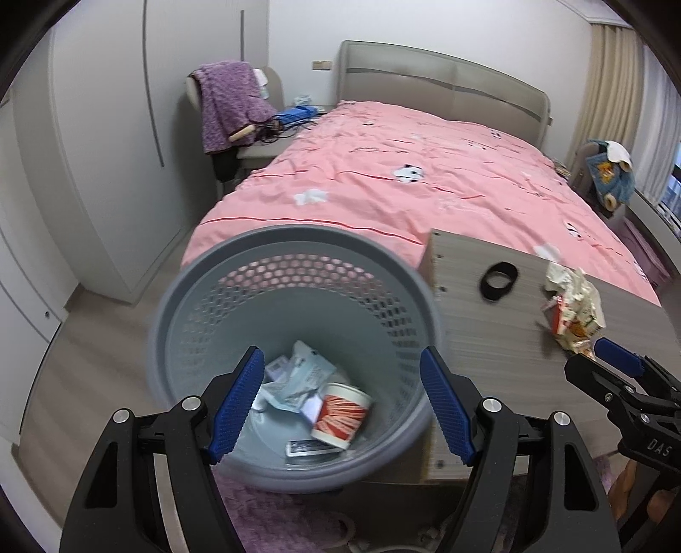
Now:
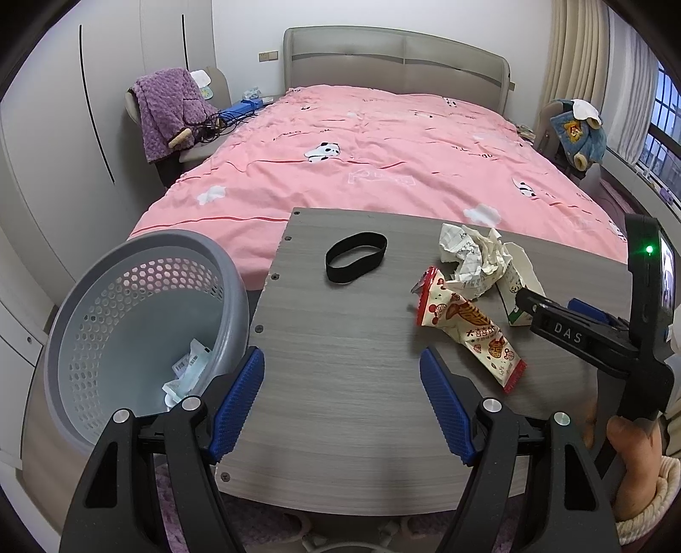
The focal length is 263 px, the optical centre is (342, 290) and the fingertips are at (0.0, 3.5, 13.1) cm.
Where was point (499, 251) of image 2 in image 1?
[583, 284]
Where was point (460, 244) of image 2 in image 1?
[561, 277]
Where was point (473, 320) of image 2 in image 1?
[577, 333]
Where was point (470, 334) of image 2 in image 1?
[575, 343]
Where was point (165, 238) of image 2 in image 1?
[312, 233]
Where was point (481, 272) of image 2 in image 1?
[573, 299]
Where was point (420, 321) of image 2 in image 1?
[556, 331]
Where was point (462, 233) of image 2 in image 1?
[563, 271]
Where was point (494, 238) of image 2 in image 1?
[580, 274]
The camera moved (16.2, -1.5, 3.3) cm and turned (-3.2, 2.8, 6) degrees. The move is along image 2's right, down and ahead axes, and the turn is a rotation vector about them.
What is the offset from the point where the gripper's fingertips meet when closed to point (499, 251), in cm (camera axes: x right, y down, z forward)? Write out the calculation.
In image 1: (583, 284)
Lens distortion: too large to triangulate
Estimated depth ~ 22.4 cm
Right of the camera ~ 15.6 cm
Down from the camera ~ -3.9 cm
Offset = (right, down, depth) - fingertips = (15.6, -3.9, 22.4) - (0.0, 3.5, 13.1) = (15.6, -7.4, 9.3) cm
Would the fingertips close on that exact spot? no
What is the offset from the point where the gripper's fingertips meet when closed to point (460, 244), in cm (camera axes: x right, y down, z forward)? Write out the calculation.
In image 1: (561, 277)
Lens distortion: too large to triangulate
Estimated depth ~ 23.5 cm
Right of the camera ~ 11.6 cm
Down from the camera ~ -4.5 cm
Offset = (right, down, depth) - fingertips = (11.6, -4.5, 23.5) - (0.0, 3.5, 13.1) = (11.6, -8.0, 10.4) cm
Would the fingertips close on that exact spot? no
